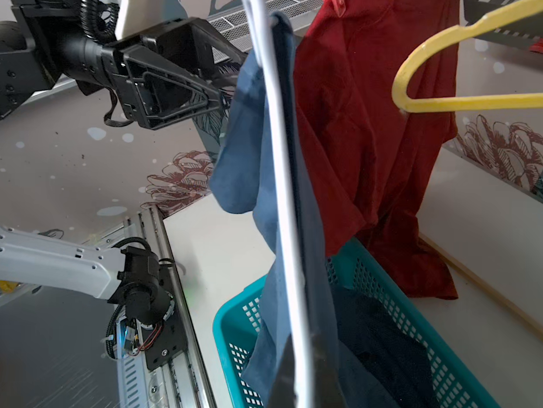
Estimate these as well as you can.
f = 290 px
What is the distance between the camera and the point at (x=366, y=294) in inches? Number only.
19.7
What is the distance between the camera and the point at (x=229, y=269) in inches? Number only.
26.2
What is the distance between the camera and the point at (x=408, y=4) in inches? Number only.
13.0
What is the distance between the camera and the point at (x=437, y=309) in inches? Number only.
19.2
